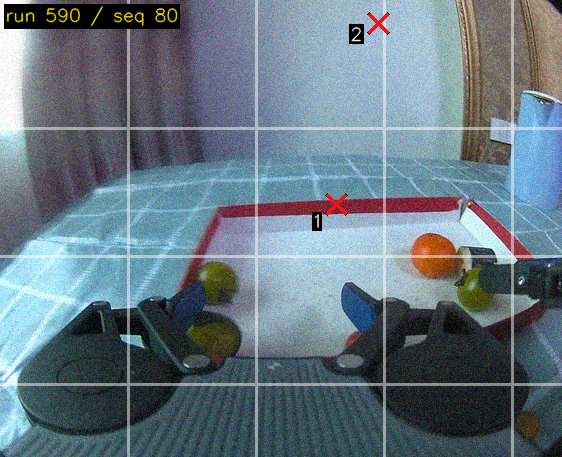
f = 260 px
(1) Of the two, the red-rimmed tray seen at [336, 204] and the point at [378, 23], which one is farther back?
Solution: point at [378, 23]
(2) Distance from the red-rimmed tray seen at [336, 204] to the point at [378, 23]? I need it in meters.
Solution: 0.987
